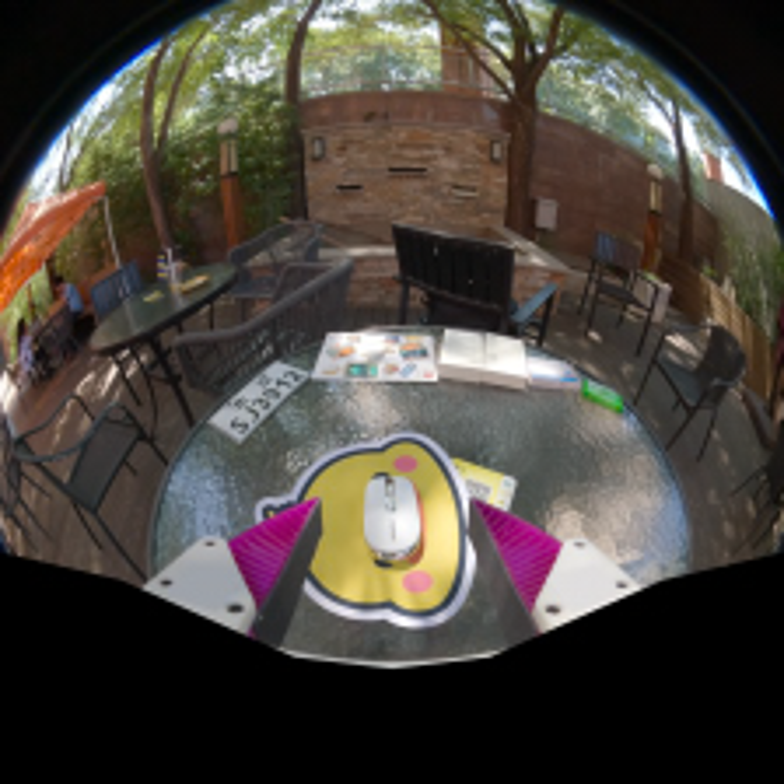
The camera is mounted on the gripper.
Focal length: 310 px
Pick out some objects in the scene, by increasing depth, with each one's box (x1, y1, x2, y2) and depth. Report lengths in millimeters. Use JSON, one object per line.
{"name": "yellow mouse pad", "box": [256, 434, 476, 626], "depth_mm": 255}
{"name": "white computer mouse", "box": [364, 476, 424, 564], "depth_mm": 285}
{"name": "round patio table", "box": [147, 382, 690, 662], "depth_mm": 353}
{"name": "green plastic box", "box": [581, 378, 623, 413], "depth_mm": 458}
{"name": "open white book", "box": [438, 329, 528, 388], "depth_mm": 506}
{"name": "sticker sheet", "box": [312, 332, 438, 382], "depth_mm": 560}
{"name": "gray wicker chair", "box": [175, 259, 354, 396], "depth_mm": 732}
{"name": "black metal chair", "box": [392, 224, 556, 346], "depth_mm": 966}
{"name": "black metal chair", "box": [228, 220, 322, 322], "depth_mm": 2045}
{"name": "lamp post", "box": [217, 119, 245, 248], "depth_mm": 2434}
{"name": "black metal chair", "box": [584, 238, 658, 357], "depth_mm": 3009}

